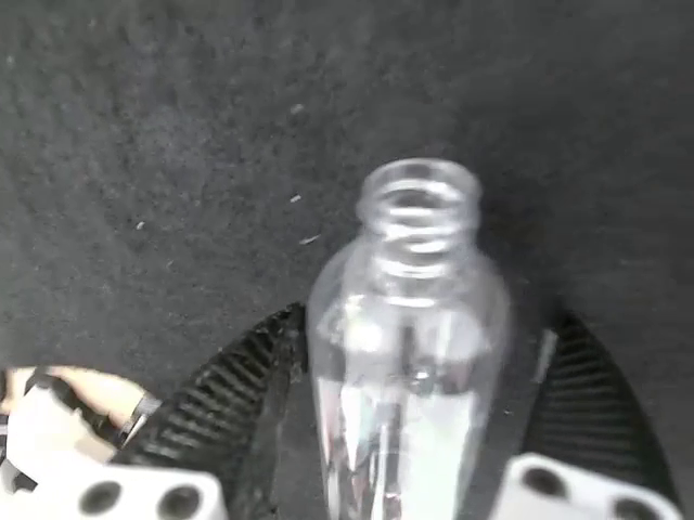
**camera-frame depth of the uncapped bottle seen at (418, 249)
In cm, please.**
11.0 centimeters

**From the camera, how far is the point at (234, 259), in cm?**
14.0 centimeters

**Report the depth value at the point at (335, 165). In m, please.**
0.111 meters

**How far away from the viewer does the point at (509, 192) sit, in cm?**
10.3 centimeters

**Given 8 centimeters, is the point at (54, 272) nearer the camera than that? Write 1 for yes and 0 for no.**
0

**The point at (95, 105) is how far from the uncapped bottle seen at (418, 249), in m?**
0.084 meters

